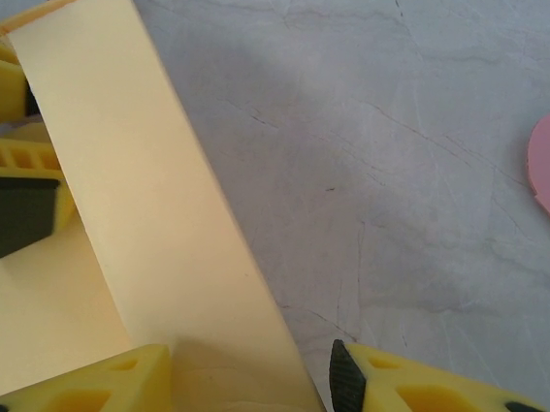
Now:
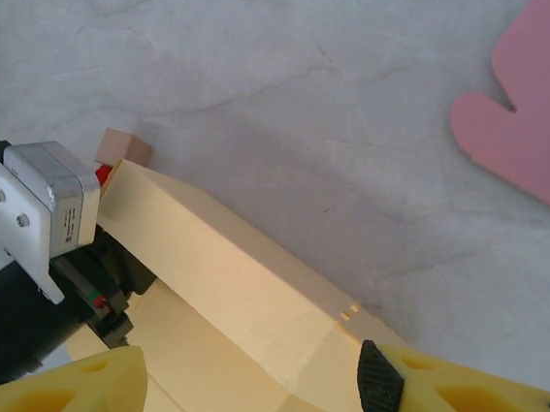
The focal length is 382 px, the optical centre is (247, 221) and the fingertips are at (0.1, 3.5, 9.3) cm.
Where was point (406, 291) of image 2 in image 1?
[397, 331]
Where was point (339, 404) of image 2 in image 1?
out of view
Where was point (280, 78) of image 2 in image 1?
[333, 8]
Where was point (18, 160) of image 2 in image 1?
out of view
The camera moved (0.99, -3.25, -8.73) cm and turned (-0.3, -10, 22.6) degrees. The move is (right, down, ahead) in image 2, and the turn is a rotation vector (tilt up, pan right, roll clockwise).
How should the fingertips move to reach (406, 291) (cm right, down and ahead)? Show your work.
In image 1: (397, 331)
Lens distortion: small
Without the rotation = (397, 331) rotated by (0.3, 10, -22.6) degrees = (514, 253)
Shift in x = 514 − 406 = 108 px
Pixels from centre = 514 − 247 = 267 px
Depth = (focal length × move right − pixels from centre × move ahead) / shift = (382 × 0.99 − 267 × (-8.73)) / 108 = (378.18 − (-2330.91)) / 108 = 2709.09 / 108 = 25.1 cm
Right of the camera = (x − centre x) × depth / focal length = (406 − 247) × 25.1 / 382 = 10.4 cm
Down from the camera = (y − centre y) × depth / focal length = (291 − 221) × 25.1 / 382 = 4.6 cm
From the fingertips = (right, down, depth) − fingertips = (10.4, 4.6, 25.1) − (0.1, 3.5, 9.3) = (10.3, 1.1, 15.8) cm
If I closed now, would that point be between the fingertips? no
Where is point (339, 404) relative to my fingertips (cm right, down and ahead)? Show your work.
In image 1: out of view, so can't triangulate
Depth ≈ 16.3 cm
Right of the camera = (x − centre x) × depth / focal length = (339 − 247) × 16.3 / 382 = 3.9 cm
Down from the camera = (y − centre y) × depth / focal length = (404 − 221) × 16.3 / 382 = 7.8 cm
From the fingertips = (right, down, depth) − fingertips = (3.9, 7.8, 16.3) − (0.1, 3.5, 9.3) = (3.8, 4.3, 7.0) cm
If I closed now, would that point be between the fingertips? no
